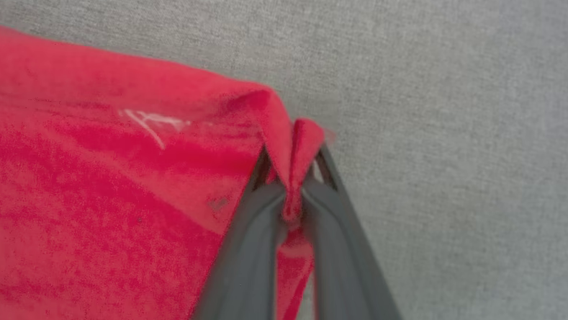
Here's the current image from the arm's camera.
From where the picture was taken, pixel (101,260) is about 16 centimetres away.
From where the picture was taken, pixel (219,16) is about 17 centimetres away.
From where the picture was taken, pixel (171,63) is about 15 centimetres away.
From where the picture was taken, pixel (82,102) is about 16 centimetres away.
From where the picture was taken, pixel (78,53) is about 15 centimetres away.
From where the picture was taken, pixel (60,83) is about 15 centimetres away.
